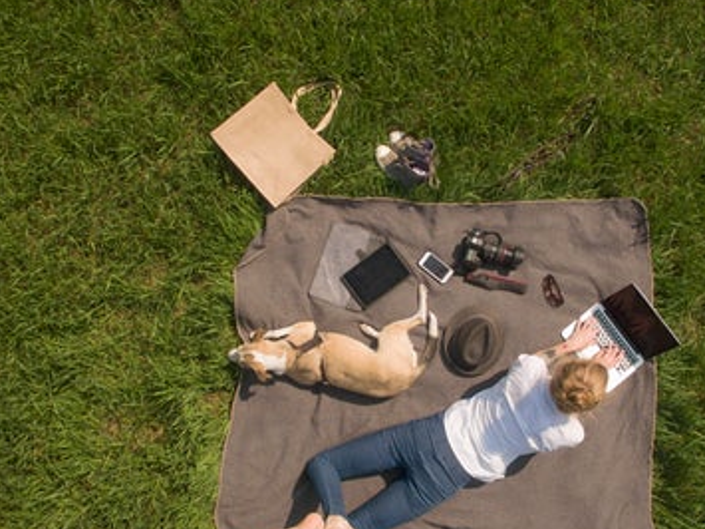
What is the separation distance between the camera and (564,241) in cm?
448

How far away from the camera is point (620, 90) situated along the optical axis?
15.6 ft

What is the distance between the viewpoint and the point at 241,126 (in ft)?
15.5

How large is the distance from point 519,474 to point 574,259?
168cm

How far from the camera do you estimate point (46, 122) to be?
498cm

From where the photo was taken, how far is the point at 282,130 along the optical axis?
15.4ft

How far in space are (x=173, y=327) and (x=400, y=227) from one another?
1.99m

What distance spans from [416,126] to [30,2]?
135 inches

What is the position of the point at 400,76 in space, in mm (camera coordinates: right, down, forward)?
(392, -1515, 4766)

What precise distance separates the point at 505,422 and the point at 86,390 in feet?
10.7

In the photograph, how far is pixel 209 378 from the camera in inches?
183

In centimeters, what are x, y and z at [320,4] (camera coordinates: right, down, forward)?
(-26, -214, 490)

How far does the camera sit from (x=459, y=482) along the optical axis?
395 cm

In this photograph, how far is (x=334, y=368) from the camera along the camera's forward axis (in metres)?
4.17

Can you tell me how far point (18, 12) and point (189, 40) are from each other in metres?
1.49

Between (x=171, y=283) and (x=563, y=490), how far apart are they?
3.43 meters

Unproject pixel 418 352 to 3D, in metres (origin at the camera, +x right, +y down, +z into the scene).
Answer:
(0.50, 0.67, 4.36)

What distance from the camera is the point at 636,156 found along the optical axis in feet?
15.2
